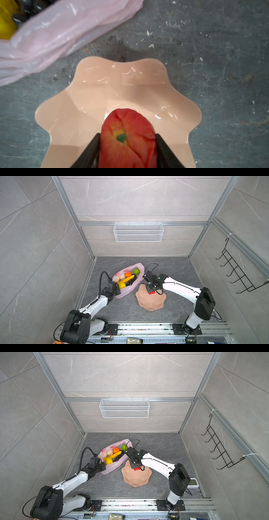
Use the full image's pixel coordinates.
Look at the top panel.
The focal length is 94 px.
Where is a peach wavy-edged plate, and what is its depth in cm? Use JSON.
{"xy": [73, 108], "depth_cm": 16.6}
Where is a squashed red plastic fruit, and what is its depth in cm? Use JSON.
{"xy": [126, 123], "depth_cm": 8.7}
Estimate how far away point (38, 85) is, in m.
0.195
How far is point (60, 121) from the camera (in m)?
0.155
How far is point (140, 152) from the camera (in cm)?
7.3
